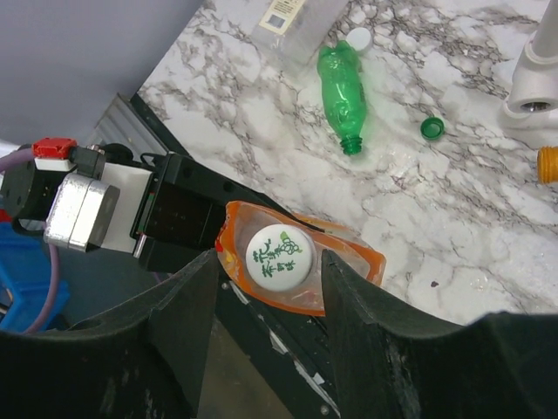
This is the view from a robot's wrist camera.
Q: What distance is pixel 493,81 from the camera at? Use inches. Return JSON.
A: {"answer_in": 17.8}
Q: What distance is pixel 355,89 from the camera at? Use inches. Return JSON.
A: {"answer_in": 18.7}
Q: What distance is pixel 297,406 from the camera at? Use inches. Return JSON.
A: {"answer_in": 20.0}
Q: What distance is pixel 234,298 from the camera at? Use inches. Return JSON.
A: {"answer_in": 22.4}
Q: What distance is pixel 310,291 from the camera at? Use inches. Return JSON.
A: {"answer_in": 7.4}
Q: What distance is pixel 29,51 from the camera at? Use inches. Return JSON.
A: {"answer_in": 22.2}
